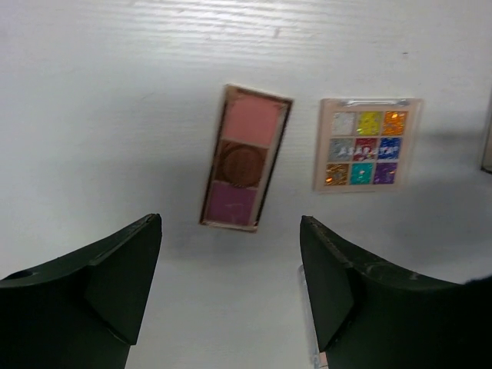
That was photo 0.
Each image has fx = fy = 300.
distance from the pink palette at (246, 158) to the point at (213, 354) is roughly 0.204 m
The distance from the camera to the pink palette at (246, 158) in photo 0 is 0.215 m.
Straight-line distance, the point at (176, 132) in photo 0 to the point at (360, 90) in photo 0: 0.133 m.
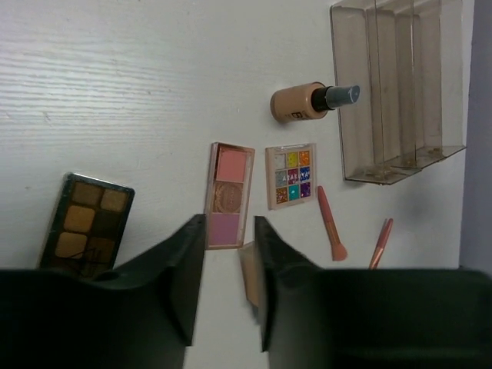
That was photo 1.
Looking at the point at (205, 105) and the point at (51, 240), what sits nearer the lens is the point at (51, 240).
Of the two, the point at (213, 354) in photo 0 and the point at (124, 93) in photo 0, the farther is the point at (213, 354) in photo 0.
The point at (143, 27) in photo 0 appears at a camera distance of 0.184 m.
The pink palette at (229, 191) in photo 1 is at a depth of 0.303 m.
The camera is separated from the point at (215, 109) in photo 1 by 0.292 m.
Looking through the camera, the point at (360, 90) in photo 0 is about 0.211 m away.
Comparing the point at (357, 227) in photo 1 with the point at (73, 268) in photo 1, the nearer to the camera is the point at (73, 268) in photo 1.
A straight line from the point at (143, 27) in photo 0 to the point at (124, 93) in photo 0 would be 0.043 m long.
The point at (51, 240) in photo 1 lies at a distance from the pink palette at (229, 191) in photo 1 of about 0.157 m.
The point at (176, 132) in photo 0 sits 0.210 m from the camera.
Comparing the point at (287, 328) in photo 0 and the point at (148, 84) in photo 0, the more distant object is the point at (287, 328) in photo 0.
